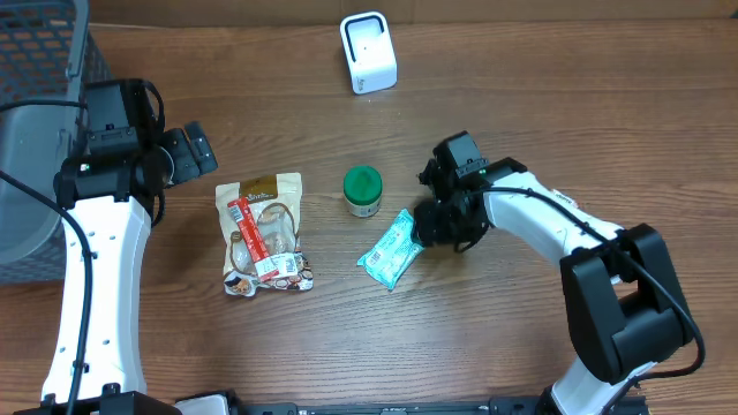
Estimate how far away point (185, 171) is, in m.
0.674
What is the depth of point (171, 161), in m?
0.644
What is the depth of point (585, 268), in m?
0.464
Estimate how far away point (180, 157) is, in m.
0.671
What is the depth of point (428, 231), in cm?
80.8
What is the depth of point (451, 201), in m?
0.783
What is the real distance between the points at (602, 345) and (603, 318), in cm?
2.4
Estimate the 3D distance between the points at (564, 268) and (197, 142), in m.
0.476
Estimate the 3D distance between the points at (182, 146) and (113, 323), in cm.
30.2
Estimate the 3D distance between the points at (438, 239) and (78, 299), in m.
0.514
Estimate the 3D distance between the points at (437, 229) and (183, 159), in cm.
38.3
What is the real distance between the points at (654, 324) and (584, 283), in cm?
8.0
